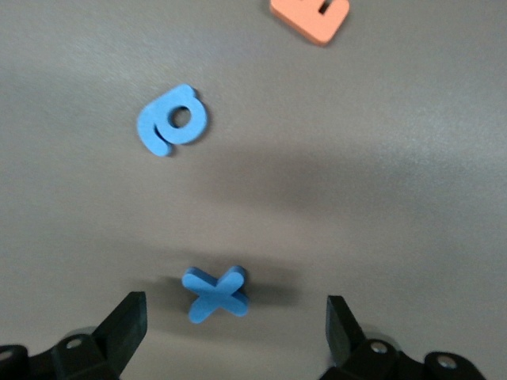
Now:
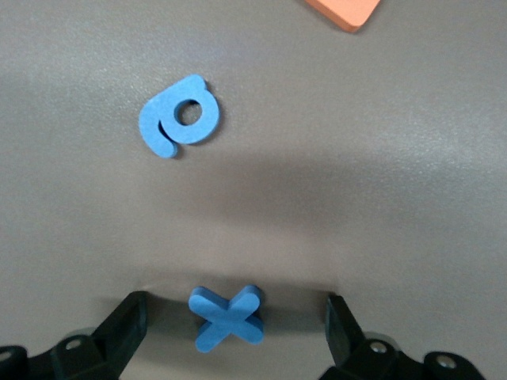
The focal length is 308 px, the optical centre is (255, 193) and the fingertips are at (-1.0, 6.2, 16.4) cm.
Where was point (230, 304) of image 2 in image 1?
[218, 281]
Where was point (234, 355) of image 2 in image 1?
[222, 325]
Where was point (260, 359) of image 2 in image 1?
[245, 329]
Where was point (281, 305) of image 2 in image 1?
[264, 283]
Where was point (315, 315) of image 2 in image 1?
[294, 291]
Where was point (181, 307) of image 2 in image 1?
[176, 283]
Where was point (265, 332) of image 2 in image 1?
[249, 305]
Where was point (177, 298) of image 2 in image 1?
[173, 276]
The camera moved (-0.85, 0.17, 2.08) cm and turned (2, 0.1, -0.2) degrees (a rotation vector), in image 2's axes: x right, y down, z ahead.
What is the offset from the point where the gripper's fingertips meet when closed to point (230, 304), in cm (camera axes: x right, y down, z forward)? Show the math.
In image 1: (218, 281)
Lens distortion: small, but the shift is too small to rely on once the turn is undone
Depth by eye: about 14.1 cm
Right of the camera = (x - centre x) * depth / focal length = (230 - 255) * 14.1 / 308 = -1.1 cm
Down from the camera = (y - centre y) * depth / focal length = (304 - 193) * 14.1 / 308 = 5.1 cm
From the fingertips = (right, down, depth) - fingertips = (-1.1, 5.1, 14.1) - (-1.0, 6.2, 16.4) = (-0.1, -1.1, -2.3) cm
Would closing now pinch that exact spot? maybe
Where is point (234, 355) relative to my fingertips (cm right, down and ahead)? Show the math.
In image 1: (222, 325)
Lens distortion: small
With the camera's turn undone = (222, 325) rotated by (-2, -0.1, 0.2) degrees = (220, 338)
Parallax in y = 338 - 355 = -17 px
Pixels from centre = 338 - 193 = 145 px
Depth = (focal length * move down - pixels from centre * move ahead) / parallax = (308 * 0.17 - 145 * 2.08) / (-17) = (52.36 - 301.6) / (-17) = -249.24 / (-17) = 14.7 cm
Right of the camera = (x - centre x) * depth / focal length = (234 - 255) * 14.7 / 308 = -1.0 cm
Down from the camera = (y - centre y) * depth / focal length = (355 - 193) * 14.7 / 308 = 7.7 cm
From the fingertips = (right, down, depth) - fingertips = (-1.0, 7.7, 14.7) - (-1.0, 6.2, 16.4) = (0.0, 1.5, -1.7) cm
Would closing now pinch that exact spot? maybe
